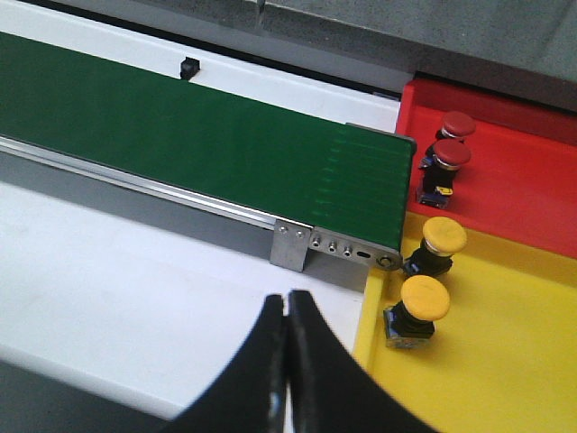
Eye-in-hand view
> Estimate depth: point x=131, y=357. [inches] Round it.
Approx. 14 in
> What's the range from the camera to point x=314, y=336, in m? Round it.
Approx. 0.09 m
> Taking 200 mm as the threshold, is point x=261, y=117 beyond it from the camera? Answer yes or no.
Yes
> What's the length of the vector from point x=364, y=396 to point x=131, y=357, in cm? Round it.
Approx. 34 cm
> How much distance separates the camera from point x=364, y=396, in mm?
Approx. 69 mm
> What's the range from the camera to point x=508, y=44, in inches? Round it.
Approx. 23 in
